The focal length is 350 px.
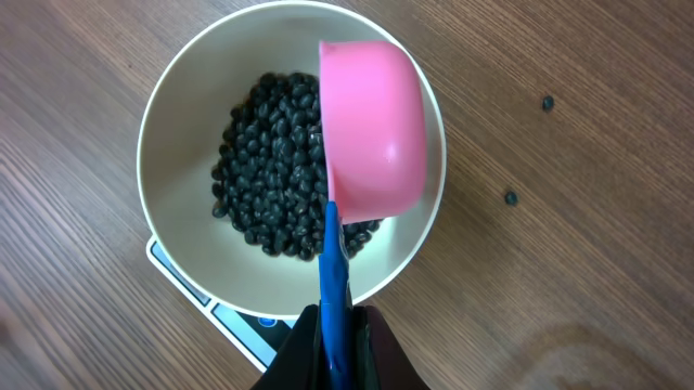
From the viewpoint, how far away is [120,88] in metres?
0.316

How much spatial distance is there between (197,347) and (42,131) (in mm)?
249

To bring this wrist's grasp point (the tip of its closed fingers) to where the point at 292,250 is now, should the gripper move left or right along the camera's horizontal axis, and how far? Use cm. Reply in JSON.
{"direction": "left", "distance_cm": 3.4}

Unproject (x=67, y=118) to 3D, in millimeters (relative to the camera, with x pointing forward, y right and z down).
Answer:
(324, -256, -70)

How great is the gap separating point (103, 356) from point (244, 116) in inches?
10.29

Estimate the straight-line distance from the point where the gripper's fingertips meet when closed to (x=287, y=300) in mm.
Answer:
108

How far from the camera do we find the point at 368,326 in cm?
7.8

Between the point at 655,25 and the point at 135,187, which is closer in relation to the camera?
the point at 655,25

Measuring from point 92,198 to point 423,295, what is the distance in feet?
0.996

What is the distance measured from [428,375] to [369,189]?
0.206 m

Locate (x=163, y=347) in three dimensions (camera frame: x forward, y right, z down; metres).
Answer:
(0.305, -0.158, 0.134)

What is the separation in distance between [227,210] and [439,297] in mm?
170

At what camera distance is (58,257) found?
0.323 m

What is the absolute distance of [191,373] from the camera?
0.300 m

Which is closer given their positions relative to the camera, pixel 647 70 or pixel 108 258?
pixel 647 70

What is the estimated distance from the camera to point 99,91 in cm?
31.9

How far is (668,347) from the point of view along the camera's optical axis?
0.245 meters

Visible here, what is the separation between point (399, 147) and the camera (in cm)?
12.7

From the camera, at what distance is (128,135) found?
1.029 ft

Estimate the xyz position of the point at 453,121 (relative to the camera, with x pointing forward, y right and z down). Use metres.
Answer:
(0.270, 0.085, -0.056)

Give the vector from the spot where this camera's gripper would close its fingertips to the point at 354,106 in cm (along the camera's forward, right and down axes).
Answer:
(3.3, 0.4, -6.7)

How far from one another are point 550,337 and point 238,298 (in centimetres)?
22.5

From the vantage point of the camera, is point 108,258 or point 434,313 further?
point 108,258

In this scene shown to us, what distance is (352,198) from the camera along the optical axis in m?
0.134

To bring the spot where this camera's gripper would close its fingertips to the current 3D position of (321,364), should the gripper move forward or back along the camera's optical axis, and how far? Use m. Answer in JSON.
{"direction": "back", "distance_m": 0.022}
